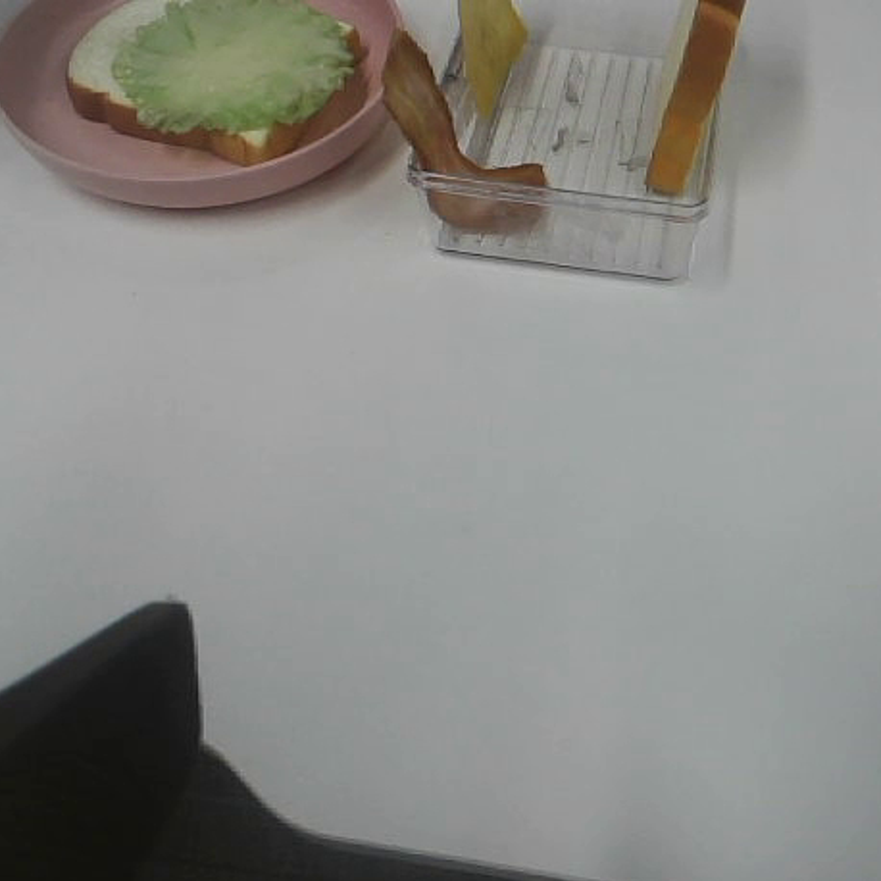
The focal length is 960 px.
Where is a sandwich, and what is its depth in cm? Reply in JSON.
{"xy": [247, 81], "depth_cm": 47.6}
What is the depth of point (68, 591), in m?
0.35
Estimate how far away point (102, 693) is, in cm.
9.5
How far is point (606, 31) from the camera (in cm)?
55.9
